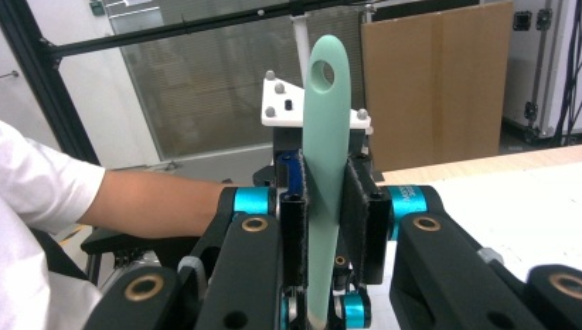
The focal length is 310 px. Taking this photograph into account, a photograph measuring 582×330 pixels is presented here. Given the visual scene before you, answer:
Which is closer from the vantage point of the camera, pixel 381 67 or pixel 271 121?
pixel 271 121

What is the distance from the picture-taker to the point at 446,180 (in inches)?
20.51

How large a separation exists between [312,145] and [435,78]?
1896 millimetres

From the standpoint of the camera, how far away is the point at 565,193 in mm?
430

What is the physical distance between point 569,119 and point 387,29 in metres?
0.937

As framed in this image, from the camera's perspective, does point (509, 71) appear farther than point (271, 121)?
Yes

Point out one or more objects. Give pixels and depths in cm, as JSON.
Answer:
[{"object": "mint-green handle", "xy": [326, 122], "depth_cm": 9.1}]

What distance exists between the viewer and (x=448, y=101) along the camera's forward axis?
1.775 m

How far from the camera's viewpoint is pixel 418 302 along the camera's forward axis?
6.7 cm

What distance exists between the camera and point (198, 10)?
2.339 m

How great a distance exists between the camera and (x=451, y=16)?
1.610 meters

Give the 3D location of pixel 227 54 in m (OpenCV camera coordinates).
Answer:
(-0.510, -0.884, 2.454)

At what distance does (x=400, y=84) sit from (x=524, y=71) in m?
0.851

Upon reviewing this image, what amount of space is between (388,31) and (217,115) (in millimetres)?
1549

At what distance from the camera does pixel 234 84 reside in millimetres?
2543

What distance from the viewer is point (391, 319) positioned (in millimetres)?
296

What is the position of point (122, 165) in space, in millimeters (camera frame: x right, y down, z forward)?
(-1543, 0, 2804)

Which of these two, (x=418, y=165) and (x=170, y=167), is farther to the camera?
(x=170, y=167)
